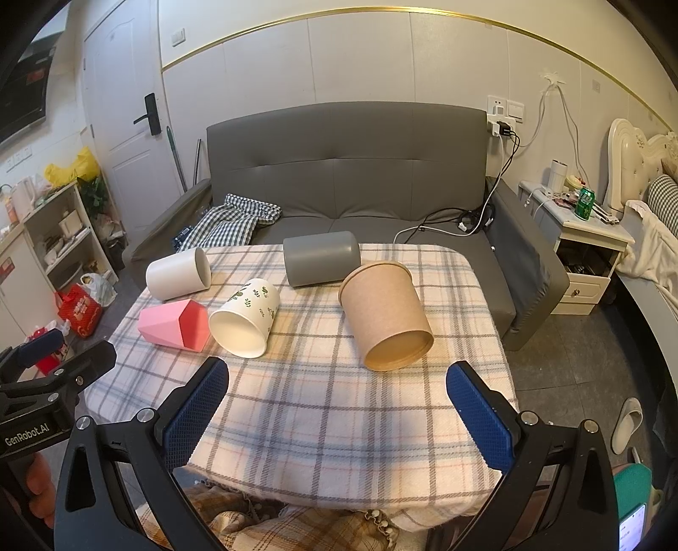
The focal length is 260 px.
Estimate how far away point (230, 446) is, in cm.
20.4
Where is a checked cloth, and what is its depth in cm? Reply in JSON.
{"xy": [307, 427], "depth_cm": 22.3}
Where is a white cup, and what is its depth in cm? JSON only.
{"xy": [241, 326], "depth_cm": 29.6}
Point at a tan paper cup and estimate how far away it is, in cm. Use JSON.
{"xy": [380, 303], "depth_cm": 24.3}
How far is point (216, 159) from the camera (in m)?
0.966
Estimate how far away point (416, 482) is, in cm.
17.1
